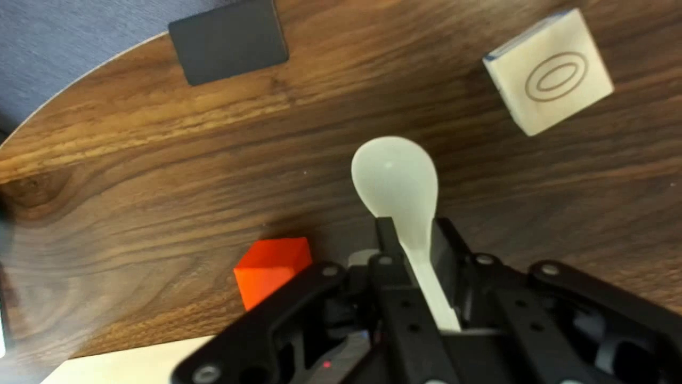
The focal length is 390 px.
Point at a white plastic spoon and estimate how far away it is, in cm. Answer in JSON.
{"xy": [394, 170], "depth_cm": 17.7}
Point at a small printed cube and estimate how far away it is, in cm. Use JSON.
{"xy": [548, 72], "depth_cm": 13.6}
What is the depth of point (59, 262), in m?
0.23
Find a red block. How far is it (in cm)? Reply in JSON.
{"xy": [272, 267], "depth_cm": 17.4}
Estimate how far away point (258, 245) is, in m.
0.20
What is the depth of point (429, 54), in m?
0.16
